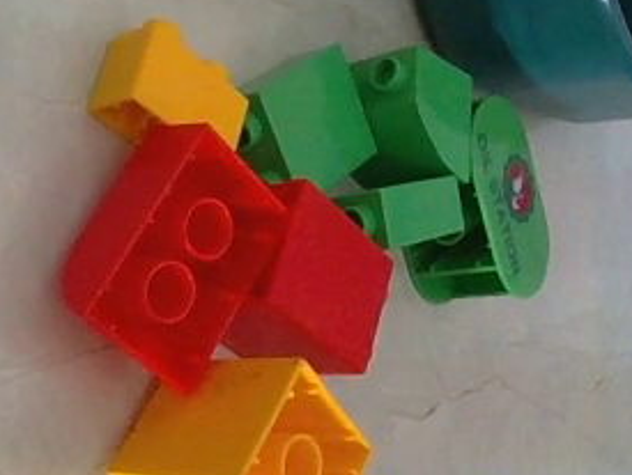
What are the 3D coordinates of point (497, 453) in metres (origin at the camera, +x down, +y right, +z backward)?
(0.079, 0.066, -0.325)

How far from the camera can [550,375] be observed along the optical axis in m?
0.365

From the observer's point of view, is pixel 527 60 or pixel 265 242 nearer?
pixel 265 242

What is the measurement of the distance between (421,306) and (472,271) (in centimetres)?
2.4

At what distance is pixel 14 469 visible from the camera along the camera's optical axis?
17.3 centimetres

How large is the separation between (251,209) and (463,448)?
5.88 inches

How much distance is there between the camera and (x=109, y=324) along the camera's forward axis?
0.172 metres

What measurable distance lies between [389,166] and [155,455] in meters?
0.115

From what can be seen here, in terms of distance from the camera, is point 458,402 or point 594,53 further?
point 458,402

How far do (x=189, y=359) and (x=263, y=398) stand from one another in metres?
0.020

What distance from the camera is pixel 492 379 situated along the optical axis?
32.8 cm

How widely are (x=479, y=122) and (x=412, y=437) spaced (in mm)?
99

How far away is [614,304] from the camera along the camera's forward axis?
425 mm

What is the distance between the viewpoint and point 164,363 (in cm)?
18.1

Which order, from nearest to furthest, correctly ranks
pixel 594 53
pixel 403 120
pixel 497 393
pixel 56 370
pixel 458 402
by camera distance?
pixel 56 370
pixel 403 120
pixel 594 53
pixel 458 402
pixel 497 393

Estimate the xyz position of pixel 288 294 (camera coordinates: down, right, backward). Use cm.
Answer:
(1.3, -0.6, -19.5)

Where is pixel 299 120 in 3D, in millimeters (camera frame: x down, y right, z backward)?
(-29, -4, -230)

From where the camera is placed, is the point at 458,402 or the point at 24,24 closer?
the point at 24,24

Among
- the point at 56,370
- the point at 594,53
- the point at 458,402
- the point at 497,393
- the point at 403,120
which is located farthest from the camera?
the point at 497,393

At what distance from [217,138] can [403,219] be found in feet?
0.215

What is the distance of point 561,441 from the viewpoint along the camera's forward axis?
0.368 meters

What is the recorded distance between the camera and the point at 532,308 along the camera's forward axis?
14.05 inches

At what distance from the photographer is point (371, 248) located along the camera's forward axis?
220 mm
